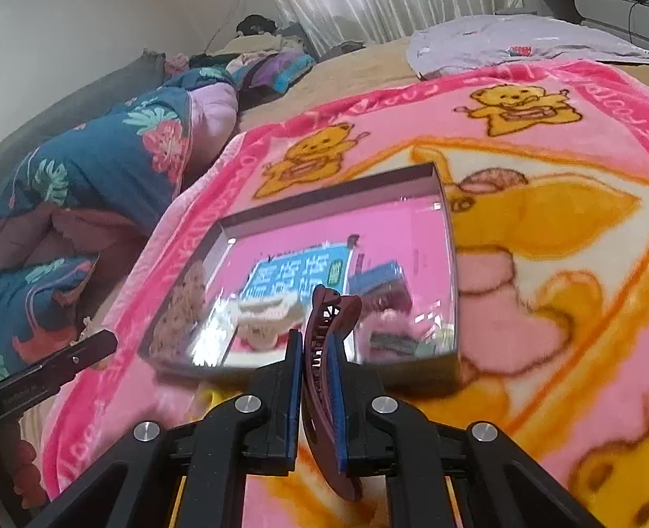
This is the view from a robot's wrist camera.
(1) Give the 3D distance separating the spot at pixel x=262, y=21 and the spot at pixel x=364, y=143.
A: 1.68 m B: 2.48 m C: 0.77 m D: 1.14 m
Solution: B: 2.48 m
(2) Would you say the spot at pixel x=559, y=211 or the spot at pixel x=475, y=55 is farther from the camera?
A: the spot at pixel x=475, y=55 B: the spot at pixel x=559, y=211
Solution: A: the spot at pixel x=475, y=55
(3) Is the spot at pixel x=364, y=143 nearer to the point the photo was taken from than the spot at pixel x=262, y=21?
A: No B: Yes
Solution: B: Yes
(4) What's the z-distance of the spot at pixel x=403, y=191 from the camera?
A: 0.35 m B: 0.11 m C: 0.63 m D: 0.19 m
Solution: A: 0.35 m
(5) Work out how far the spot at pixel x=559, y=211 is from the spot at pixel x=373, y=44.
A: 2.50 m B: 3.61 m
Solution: A: 2.50 m
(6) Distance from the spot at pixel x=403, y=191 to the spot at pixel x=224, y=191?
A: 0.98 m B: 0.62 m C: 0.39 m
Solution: C: 0.39 m
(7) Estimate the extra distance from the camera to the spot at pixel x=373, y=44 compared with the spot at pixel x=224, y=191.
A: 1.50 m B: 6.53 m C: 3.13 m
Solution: A: 1.50 m
